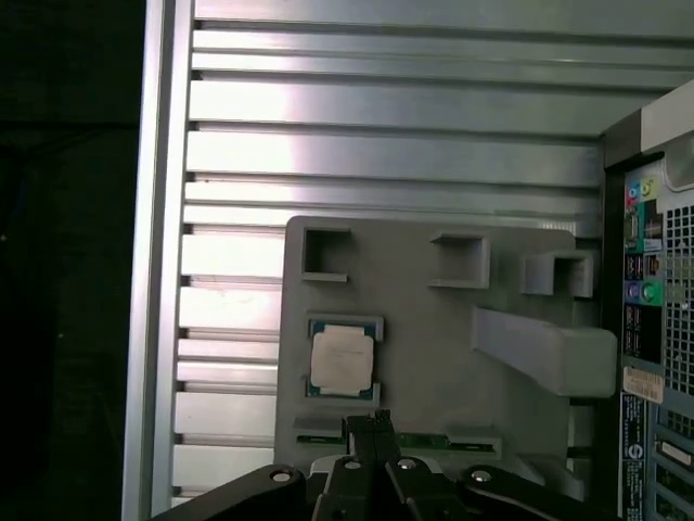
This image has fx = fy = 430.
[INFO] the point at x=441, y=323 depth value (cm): 31.9
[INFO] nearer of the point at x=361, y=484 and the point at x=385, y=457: point at x=361, y=484
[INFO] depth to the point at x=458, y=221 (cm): 32.9
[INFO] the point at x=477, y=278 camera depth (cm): 28.9
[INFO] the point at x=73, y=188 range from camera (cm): 116.8
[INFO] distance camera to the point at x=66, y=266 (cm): 116.7
